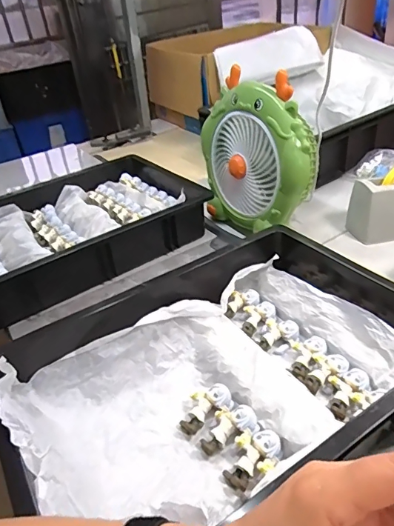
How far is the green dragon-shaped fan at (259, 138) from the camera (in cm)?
71.4
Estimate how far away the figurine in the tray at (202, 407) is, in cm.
44.6
